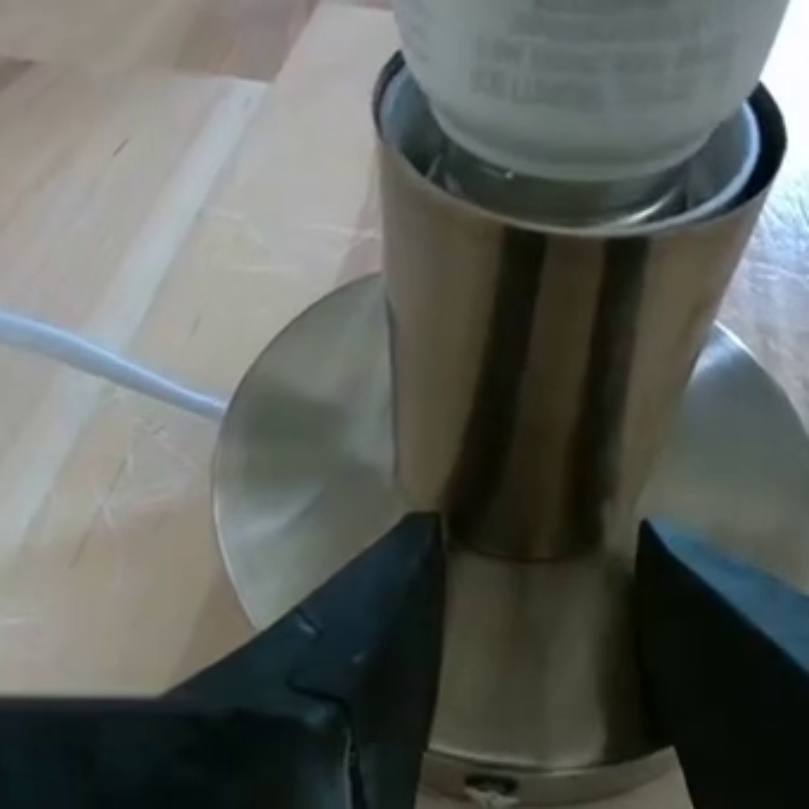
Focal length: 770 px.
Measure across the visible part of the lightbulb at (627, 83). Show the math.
Physical size ≈ 2.9 cm
Opposite edges: (419, 83), (755, 83)
Size in pixels = 755 - 419 = 336 px
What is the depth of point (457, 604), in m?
0.10
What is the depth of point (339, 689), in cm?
6.0
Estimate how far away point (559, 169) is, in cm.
6.7
